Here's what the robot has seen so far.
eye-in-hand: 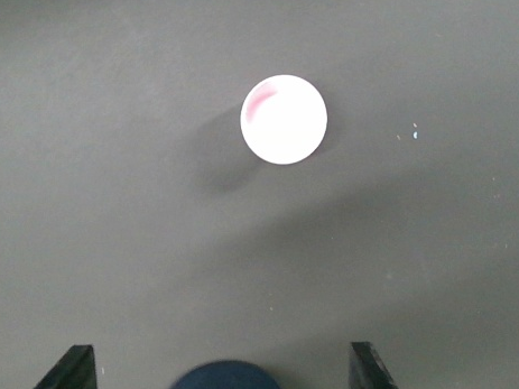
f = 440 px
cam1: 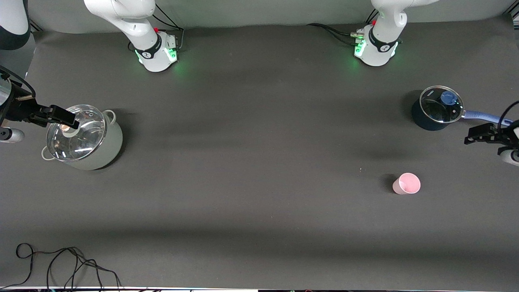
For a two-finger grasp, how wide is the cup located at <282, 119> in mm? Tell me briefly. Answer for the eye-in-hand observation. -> The cup located at <282, 119>: about 77mm.
